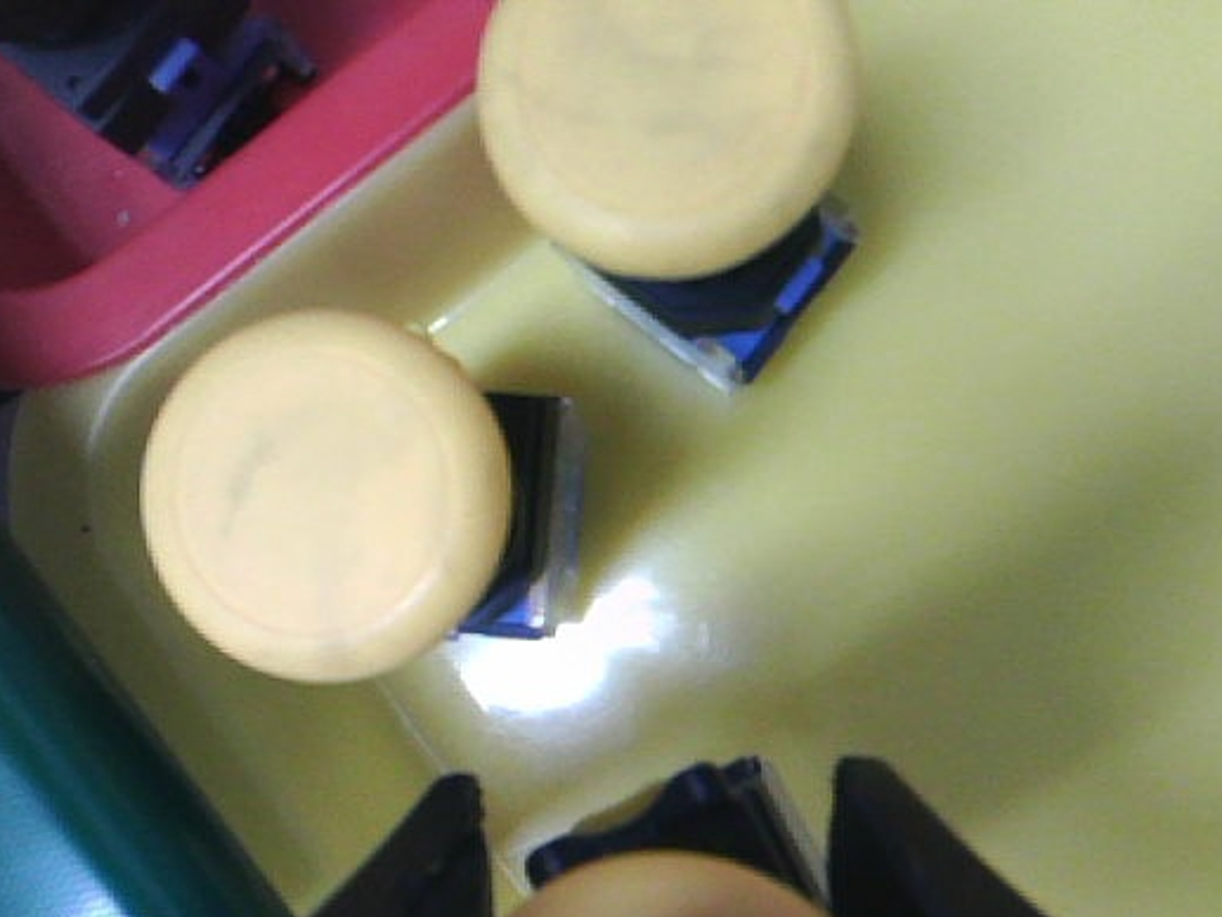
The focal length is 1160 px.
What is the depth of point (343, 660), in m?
0.120
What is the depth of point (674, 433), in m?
0.191
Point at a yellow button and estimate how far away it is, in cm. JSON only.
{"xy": [325, 490], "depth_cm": 11.9}
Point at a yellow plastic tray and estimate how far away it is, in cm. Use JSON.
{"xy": [1050, 530], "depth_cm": 18.5}
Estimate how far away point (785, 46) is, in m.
0.115
